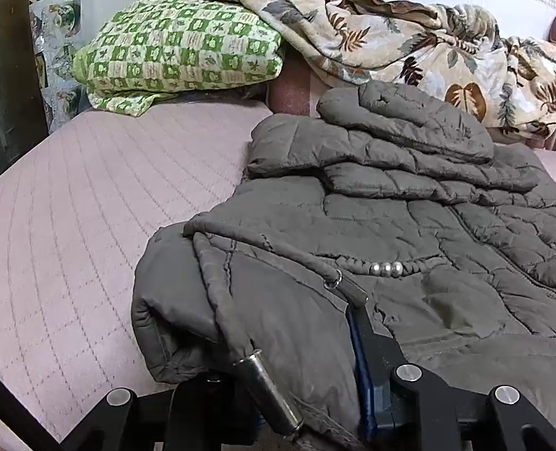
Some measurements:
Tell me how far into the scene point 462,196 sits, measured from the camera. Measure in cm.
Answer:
35.4
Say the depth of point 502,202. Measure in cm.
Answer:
35.7
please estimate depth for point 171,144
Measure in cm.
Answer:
55.1
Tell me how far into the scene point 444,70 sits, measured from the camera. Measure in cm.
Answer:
65.3
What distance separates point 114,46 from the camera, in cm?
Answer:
62.3
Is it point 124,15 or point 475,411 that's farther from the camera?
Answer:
point 124,15
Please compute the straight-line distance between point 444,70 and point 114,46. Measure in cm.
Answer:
79.7
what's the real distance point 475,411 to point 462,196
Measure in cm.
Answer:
35.2
